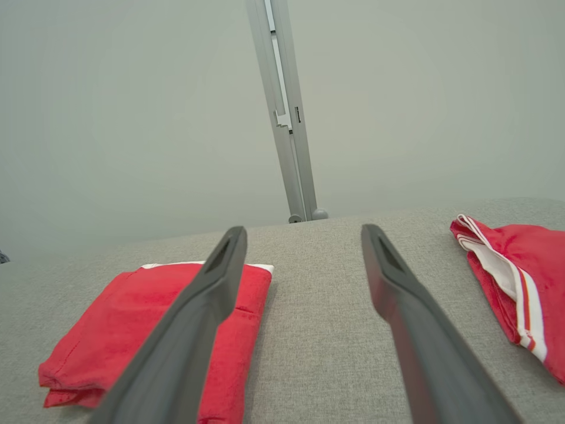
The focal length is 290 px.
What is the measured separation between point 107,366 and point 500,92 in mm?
783

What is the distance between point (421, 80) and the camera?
59.4 centimetres

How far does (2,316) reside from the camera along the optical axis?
0.37m

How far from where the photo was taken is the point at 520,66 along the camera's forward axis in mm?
557

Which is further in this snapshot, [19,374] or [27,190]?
[27,190]

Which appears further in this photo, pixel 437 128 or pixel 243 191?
pixel 243 191

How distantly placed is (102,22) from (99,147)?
28.3cm

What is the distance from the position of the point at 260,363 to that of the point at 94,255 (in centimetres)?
39.1

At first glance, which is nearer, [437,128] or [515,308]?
[515,308]

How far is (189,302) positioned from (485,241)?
288mm

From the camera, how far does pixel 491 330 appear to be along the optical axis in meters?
0.22

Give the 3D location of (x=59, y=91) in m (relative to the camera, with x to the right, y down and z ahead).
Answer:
(-0.525, -0.283, 0.683)

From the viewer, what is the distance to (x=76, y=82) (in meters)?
0.67

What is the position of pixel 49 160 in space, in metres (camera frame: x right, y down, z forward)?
(-0.614, -0.135, 0.770)

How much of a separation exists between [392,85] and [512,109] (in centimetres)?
26.3

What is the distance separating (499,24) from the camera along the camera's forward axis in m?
0.53

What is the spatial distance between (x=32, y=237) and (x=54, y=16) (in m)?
0.64

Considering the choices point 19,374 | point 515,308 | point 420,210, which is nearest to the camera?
point 515,308

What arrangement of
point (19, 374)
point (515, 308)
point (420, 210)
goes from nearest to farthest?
point (515, 308) → point (19, 374) → point (420, 210)

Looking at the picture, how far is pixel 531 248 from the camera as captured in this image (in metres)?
0.26

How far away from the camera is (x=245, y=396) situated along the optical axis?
0.705 ft

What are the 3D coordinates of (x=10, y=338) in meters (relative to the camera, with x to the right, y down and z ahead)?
(-0.308, 0.143, 0.325)

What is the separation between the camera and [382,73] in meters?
0.60
